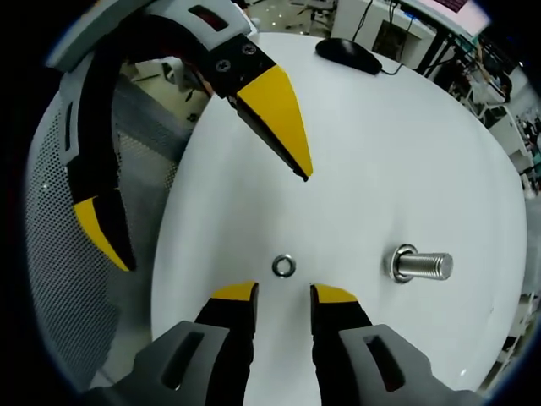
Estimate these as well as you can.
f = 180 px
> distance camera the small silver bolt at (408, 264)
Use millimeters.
108 mm
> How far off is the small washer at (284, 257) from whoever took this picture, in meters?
0.141 m
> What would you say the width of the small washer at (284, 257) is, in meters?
0.018 m
